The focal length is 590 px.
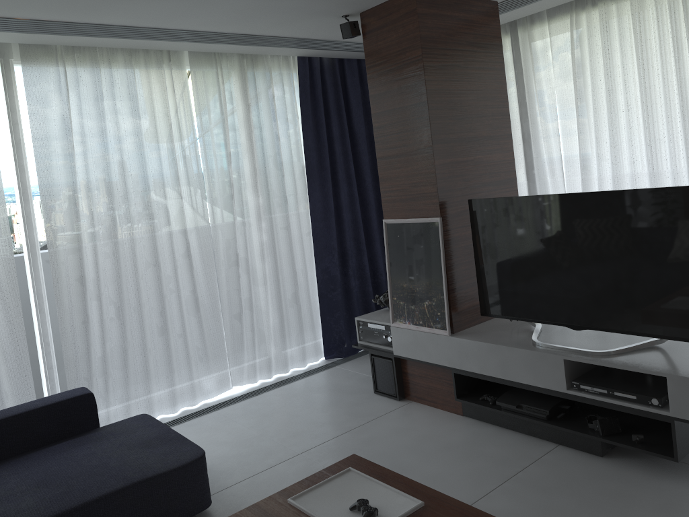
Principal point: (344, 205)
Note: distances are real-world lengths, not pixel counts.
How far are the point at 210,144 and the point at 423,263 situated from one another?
6.13ft

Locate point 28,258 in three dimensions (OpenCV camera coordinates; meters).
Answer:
(-2.00, 0.34, 3.77)

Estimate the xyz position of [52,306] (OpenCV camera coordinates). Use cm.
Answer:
(-193, 67, 392)

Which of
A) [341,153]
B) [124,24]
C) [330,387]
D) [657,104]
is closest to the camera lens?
[124,24]

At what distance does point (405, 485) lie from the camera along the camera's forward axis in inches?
87.0

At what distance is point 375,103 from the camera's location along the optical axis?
383 cm

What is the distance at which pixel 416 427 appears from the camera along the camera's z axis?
11.5 feet

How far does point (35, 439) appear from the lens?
3096 millimetres

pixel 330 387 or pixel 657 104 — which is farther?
pixel 330 387

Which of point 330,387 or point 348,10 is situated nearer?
point 348,10

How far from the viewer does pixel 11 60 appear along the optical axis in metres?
3.75

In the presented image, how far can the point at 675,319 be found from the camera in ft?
8.84

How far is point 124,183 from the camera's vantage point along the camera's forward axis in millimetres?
4024

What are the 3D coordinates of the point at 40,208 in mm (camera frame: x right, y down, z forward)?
(-1995, 19, 3903)

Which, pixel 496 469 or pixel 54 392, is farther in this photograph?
pixel 54 392

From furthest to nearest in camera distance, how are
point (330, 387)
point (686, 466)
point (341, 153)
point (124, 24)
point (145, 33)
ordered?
point (341, 153), point (330, 387), point (145, 33), point (124, 24), point (686, 466)

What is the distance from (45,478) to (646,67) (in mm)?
4163

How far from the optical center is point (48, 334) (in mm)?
3813

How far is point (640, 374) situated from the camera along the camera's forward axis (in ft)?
9.48

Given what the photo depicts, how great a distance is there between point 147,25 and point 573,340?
9.91 feet

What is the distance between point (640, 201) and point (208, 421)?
9.72 feet

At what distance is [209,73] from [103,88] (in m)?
0.80

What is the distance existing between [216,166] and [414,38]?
6.06ft
